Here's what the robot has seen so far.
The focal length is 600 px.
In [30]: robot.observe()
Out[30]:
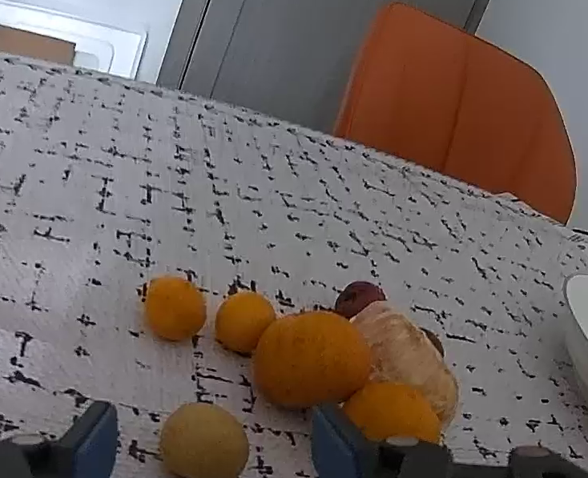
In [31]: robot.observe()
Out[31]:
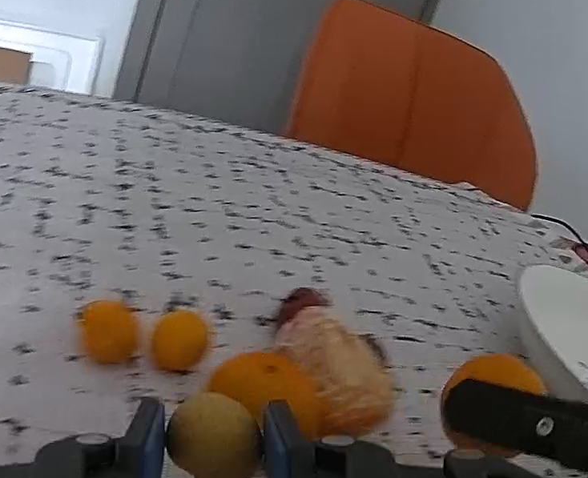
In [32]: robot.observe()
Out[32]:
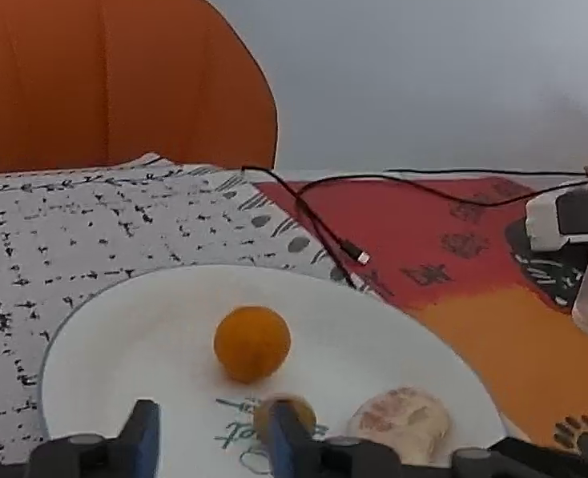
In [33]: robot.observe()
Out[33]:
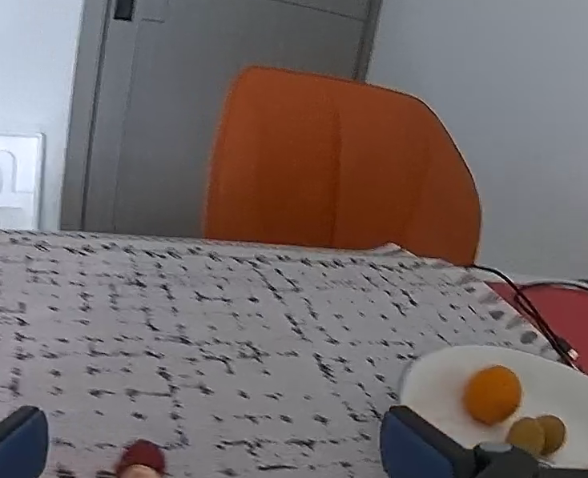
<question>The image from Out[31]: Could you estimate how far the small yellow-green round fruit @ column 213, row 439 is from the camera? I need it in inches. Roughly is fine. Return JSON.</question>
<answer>{"result_in": 5}</answer>
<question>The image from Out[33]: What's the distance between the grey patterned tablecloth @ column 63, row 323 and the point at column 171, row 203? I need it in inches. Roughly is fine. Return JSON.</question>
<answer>{"result_in": 58}</answer>
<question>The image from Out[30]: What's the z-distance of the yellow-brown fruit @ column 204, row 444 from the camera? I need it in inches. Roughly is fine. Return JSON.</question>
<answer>{"result_in": 7}</answer>
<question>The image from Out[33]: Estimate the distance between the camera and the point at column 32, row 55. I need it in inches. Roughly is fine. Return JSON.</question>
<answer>{"result_in": 59}</answer>
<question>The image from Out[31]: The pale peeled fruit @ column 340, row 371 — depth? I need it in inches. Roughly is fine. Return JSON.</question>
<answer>{"result_in": 9}</answer>
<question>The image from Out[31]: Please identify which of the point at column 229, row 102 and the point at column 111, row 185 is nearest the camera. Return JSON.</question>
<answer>{"result": "point at column 111, row 185"}</answer>
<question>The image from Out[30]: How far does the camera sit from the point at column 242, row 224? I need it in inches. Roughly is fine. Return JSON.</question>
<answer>{"result_in": 13}</answer>
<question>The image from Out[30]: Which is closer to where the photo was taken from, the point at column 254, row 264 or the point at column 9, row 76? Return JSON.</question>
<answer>{"result": "point at column 254, row 264"}</answer>
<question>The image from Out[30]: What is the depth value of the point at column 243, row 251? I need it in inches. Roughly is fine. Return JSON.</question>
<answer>{"result_in": 12}</answer>
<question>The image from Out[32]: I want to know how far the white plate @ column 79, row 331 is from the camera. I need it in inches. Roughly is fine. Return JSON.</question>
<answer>{"result_in": 10}</answer>
